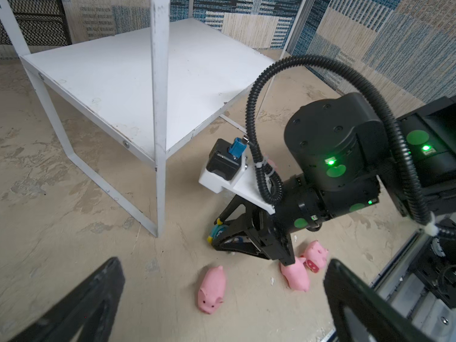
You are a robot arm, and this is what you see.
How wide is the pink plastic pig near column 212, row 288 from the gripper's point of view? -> around 30 millimeters
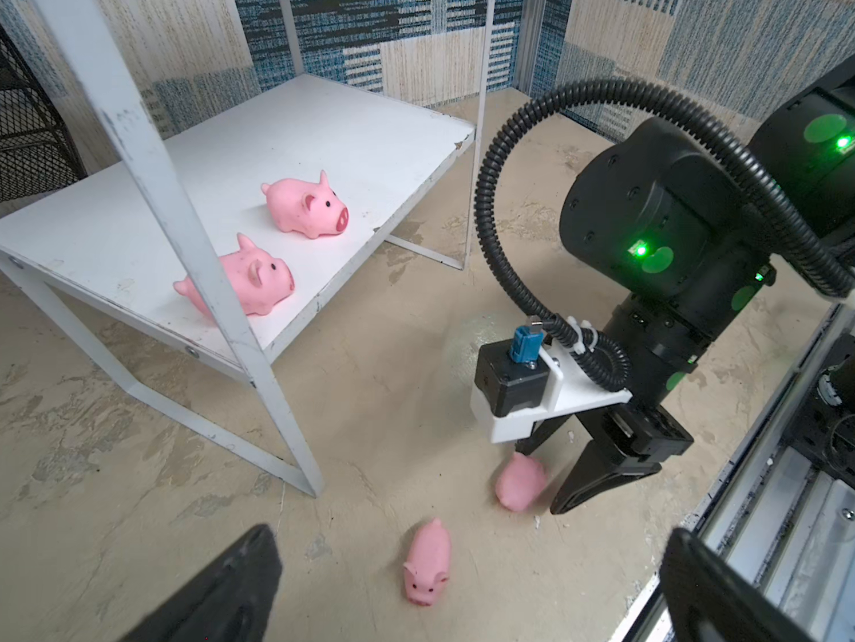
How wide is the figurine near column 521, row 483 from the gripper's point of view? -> around 34 millimeters
